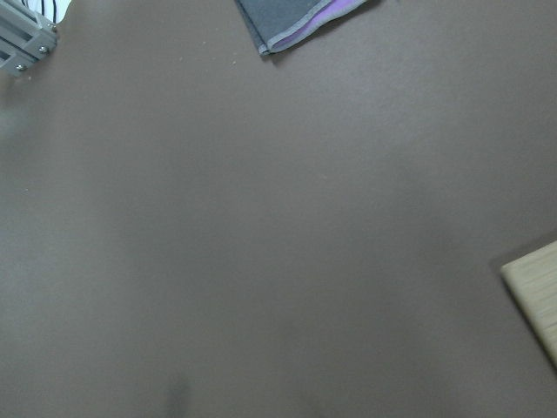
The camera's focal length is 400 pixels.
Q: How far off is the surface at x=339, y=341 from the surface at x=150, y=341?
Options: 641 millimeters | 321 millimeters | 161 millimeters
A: 161 millimeters
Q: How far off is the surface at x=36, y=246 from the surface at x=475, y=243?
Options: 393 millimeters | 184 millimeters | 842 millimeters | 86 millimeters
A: 393 millimeters
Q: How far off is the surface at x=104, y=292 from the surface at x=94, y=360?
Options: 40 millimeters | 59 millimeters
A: 59 millimeters
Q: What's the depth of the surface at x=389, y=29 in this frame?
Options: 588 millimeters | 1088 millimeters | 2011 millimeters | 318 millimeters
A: 318 millimeters
